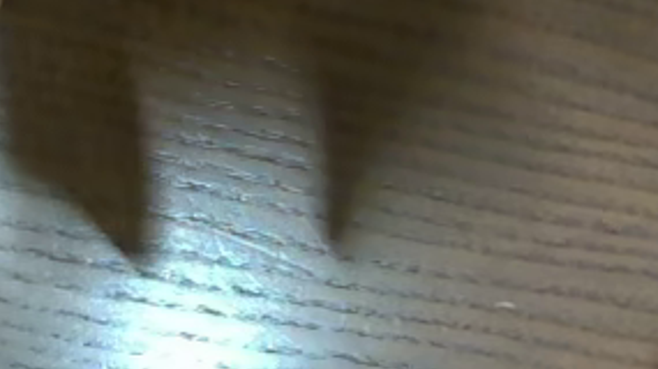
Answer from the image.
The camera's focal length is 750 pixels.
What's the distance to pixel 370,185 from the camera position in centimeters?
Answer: roughly 11.1 cm
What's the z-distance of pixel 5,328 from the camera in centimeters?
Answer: roughly 11.0 cm
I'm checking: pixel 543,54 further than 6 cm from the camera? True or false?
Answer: true
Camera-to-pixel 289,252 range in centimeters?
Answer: roughly 11.3 cm
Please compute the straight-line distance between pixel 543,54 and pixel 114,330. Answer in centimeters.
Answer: roughly 7.5 cm
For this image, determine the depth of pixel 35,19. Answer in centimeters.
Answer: roughly 9.3 cm
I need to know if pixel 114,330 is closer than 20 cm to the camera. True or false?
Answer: true
